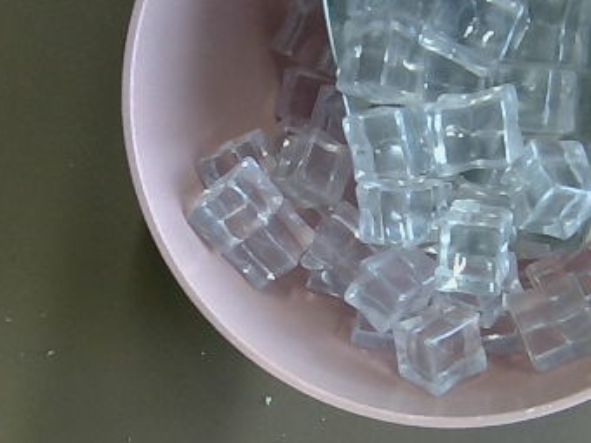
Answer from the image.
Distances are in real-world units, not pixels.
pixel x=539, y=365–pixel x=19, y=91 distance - 9.6 in
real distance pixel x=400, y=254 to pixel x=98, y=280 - 6.0 in
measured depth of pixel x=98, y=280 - 14.0 in
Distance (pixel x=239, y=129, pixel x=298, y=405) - 4.9 in
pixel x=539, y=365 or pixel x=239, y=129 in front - pixel x=539, y=365
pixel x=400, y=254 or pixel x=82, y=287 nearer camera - pixel x=400, y=254
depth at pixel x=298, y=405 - 13.9 in
